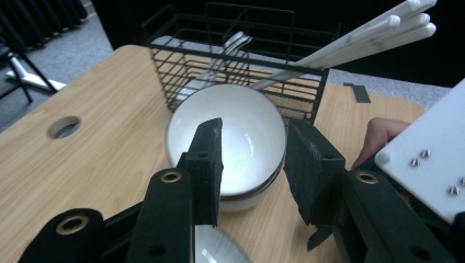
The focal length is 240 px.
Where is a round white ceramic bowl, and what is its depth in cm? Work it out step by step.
Pixel: (231, 102)
Edges: (185, 99), (274, 181)
Size in pixels = sqrt((274 - 185)^2 + (181 - 99)^2) = 121 px
Real size: about 11.8 cm
Distance = focal length * real size / size in pixels = 240 * 11.8 / 121 = 23.4 cm
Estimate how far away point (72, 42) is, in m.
1.894
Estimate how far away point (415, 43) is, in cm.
102.3
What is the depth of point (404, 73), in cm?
113.9
